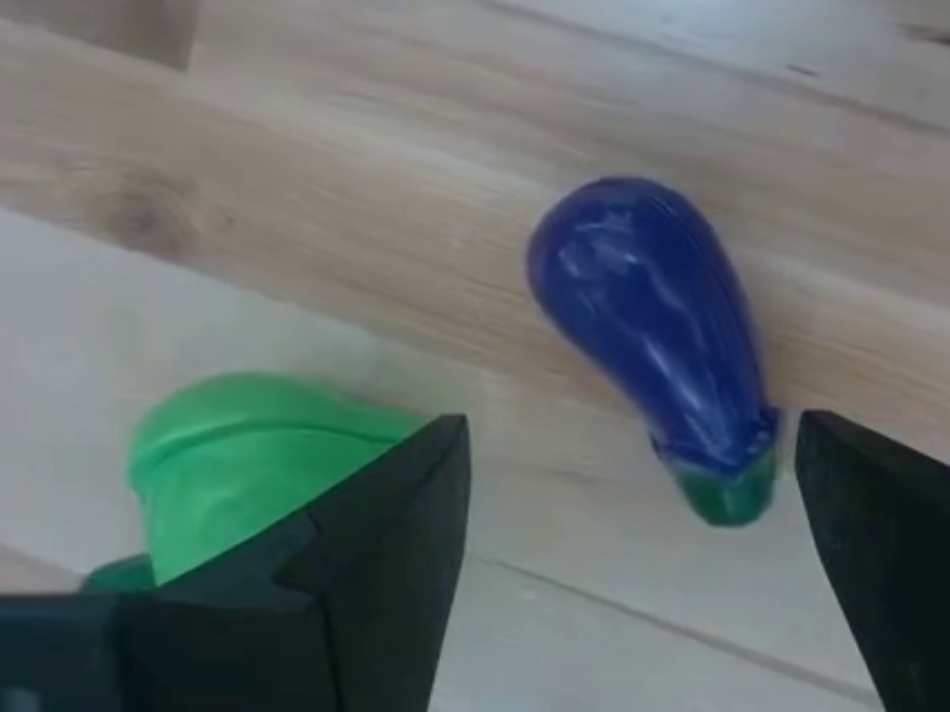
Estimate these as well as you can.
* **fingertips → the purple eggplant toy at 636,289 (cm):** 3
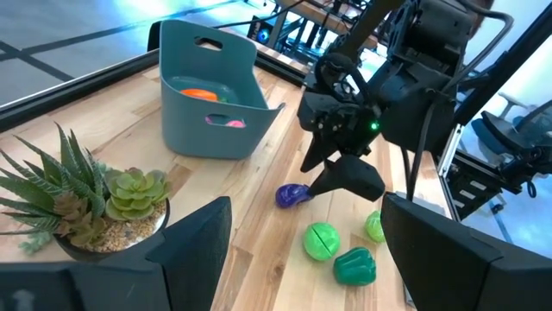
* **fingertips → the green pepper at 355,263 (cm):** 30
